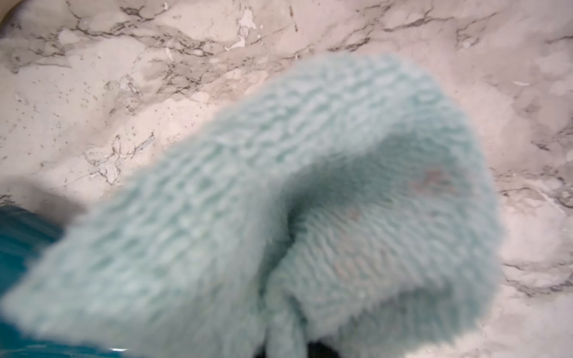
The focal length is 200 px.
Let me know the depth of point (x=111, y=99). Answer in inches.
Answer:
6
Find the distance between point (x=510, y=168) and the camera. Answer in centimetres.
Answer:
15
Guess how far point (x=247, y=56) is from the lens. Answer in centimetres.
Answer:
15
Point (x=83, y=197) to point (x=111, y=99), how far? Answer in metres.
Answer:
0.08
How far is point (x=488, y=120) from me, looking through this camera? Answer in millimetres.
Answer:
148
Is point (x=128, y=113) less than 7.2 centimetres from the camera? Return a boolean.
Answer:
false
